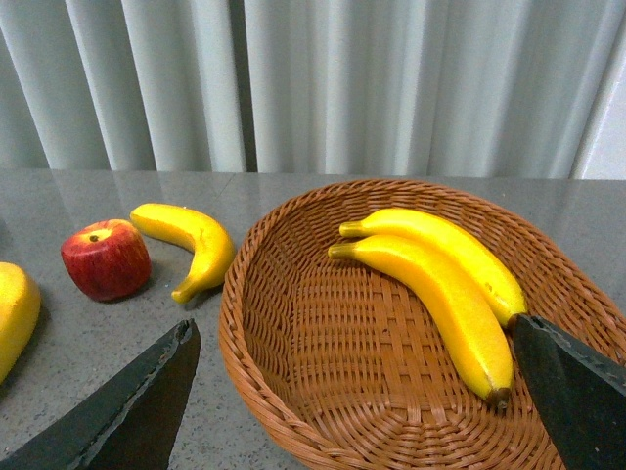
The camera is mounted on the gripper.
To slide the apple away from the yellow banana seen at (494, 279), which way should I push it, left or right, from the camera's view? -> left
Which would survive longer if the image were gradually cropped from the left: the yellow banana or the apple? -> the yellow banana
